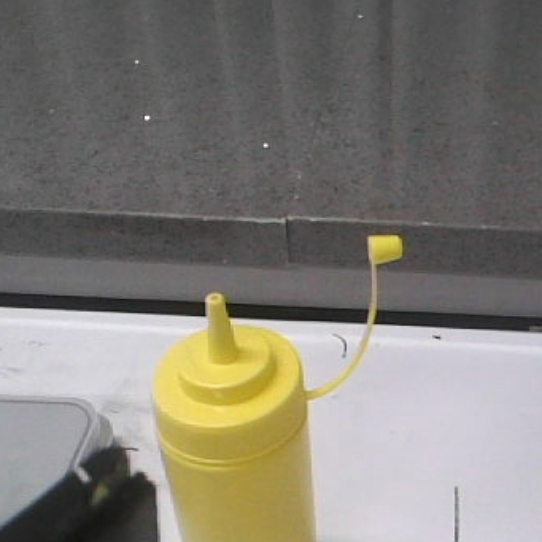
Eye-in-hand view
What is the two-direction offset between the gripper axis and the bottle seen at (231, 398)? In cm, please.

left 5.2 cm and down 7.2 cm

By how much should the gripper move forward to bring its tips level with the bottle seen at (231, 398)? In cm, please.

16.0 cm

